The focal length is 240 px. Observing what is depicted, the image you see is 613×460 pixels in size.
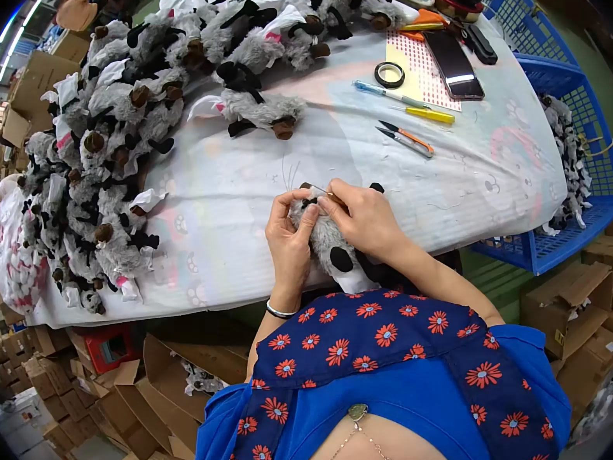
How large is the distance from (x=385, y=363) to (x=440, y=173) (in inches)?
11.86

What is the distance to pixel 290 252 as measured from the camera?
1.024ft

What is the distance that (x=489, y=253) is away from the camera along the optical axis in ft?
2.654

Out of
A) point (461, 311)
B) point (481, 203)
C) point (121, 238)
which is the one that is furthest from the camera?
point (121, 238)

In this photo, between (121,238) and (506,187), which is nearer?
(506,187)

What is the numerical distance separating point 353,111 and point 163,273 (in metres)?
0.499

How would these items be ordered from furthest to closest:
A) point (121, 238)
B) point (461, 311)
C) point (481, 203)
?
point (121, 238) → point (481, 203) → point (461, 311)

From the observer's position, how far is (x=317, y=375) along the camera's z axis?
0.191 m

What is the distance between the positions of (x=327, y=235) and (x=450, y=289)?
7.19 inches

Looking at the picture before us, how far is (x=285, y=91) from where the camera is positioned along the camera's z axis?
38.1cm

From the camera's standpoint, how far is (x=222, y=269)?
1.365ft

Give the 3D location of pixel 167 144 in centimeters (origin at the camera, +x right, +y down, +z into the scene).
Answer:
(-27.7, -17.3, 39.7)

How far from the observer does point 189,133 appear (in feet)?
1.377

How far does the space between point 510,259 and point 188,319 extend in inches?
84.79

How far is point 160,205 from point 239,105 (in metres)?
0.279

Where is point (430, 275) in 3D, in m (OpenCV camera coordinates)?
(0.156, 0.057, 0.269)

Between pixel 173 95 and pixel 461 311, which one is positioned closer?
pixel 461 311

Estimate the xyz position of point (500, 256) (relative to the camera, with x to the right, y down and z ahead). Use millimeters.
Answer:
(786, 100, 730)

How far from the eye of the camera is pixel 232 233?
407 millimetres

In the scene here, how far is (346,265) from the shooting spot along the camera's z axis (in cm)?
27.2

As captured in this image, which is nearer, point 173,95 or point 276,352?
point 276,352

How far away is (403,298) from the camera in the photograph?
0.795 feet

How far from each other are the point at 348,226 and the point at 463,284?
0.182 m
